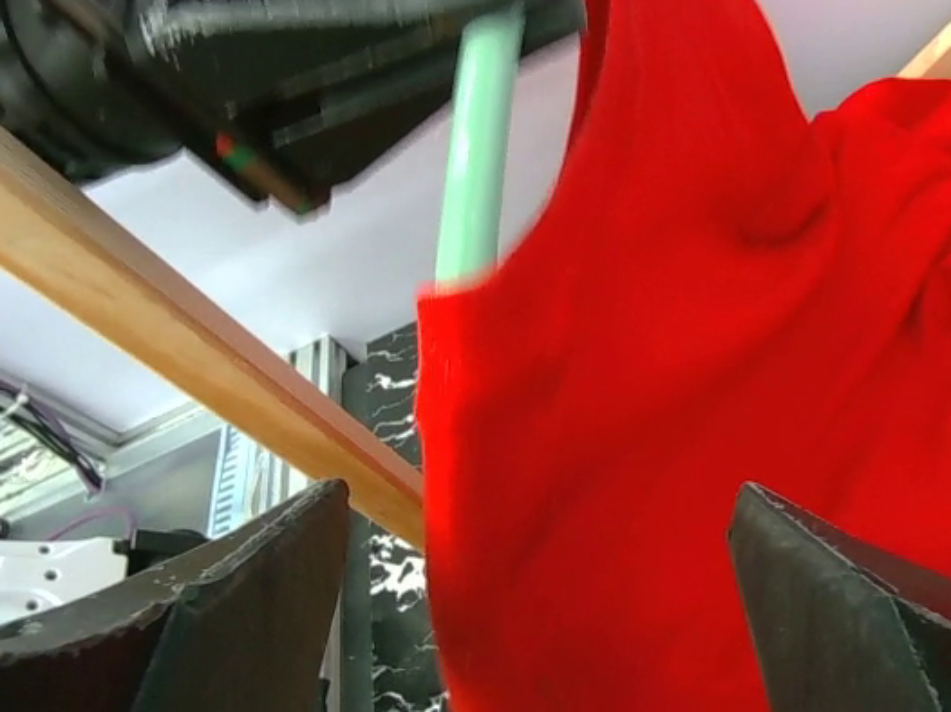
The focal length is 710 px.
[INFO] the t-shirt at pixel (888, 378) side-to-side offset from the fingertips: right: 204 mm
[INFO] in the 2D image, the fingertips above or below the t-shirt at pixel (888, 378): below
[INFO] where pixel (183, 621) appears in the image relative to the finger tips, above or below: below
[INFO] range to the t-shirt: 408 mm
